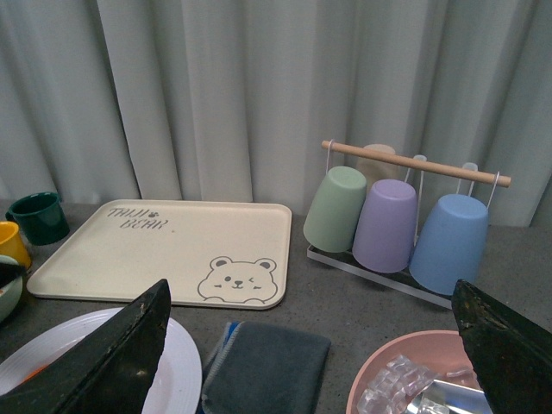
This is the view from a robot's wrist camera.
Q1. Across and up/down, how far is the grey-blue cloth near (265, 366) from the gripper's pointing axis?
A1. left 2.1 centimeters, down 26.3 centimeters

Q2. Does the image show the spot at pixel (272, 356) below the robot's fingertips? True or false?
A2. true

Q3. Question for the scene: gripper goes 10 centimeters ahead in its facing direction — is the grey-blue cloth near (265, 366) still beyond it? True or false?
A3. true

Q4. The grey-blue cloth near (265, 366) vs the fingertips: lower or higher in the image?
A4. lower

